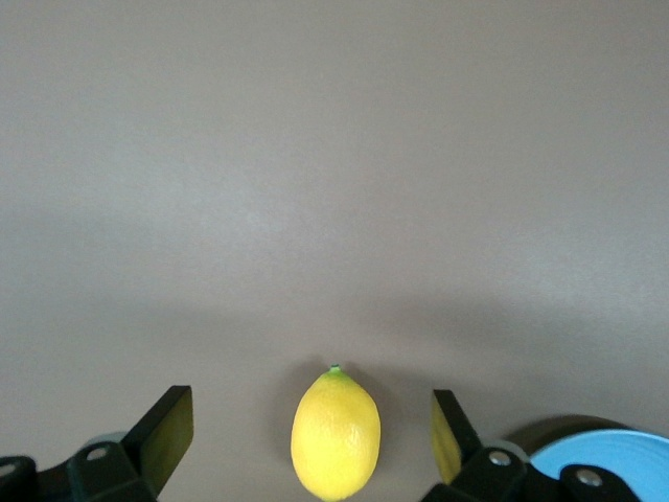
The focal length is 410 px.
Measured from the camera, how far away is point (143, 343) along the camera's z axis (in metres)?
0.330

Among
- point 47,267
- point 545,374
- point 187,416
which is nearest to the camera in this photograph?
point 187,416

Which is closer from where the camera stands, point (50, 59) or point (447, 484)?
point (447, 484)

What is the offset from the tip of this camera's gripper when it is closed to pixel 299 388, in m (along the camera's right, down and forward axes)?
(-0.020, 0.044, 0.160)

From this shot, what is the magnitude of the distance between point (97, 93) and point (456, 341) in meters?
0.357

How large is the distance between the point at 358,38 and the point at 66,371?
363mm

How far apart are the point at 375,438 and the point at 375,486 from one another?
0.225ft

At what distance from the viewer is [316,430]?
27.0 centimetres

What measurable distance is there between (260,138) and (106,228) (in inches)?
5.84

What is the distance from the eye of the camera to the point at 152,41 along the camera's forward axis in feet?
1.092

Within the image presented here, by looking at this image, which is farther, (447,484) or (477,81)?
(477,81)

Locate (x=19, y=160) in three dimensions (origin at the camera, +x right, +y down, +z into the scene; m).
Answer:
(-0.267, -0.080, 0.337)

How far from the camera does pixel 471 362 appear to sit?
0.317m

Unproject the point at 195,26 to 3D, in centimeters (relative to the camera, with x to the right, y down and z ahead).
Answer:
(-11.7, -18.9, 33.1)

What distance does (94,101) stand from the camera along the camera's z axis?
0.335 meters

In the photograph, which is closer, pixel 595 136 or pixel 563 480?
pixel 563 480

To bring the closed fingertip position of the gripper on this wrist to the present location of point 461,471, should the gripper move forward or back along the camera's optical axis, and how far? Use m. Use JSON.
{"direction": "back", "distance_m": 0.061}

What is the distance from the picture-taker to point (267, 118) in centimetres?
32.7

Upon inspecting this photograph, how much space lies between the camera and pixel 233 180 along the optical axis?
1.077ft

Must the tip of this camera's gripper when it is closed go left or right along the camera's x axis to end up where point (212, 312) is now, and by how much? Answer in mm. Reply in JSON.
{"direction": "left", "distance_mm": 91}

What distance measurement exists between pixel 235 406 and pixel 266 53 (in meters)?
0.287

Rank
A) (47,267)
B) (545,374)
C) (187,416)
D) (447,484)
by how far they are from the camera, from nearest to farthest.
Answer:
(447,484) → (187,416) → (545,374) → (47,267)

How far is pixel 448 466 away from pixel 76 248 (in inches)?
13.19

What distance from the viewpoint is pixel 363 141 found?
1.061ft

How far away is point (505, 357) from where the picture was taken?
0.316 meters

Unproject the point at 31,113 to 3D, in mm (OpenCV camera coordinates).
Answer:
(-257, -119, 337)

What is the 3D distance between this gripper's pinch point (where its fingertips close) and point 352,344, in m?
0.160
